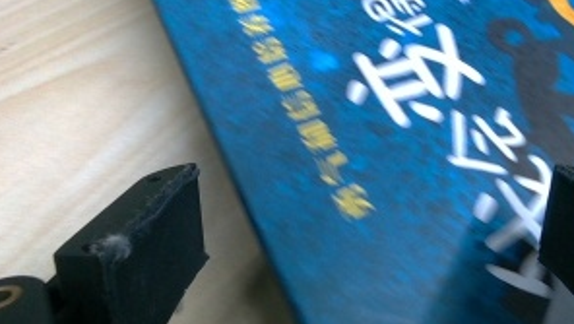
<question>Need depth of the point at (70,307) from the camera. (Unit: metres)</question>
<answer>0.065 m</answer>
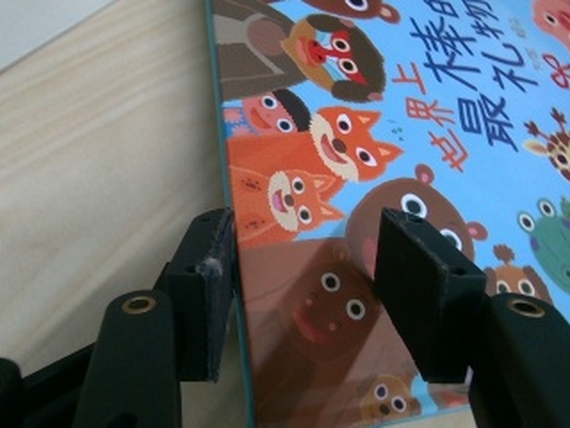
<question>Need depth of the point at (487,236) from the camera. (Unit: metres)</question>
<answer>0.122 m</answer>
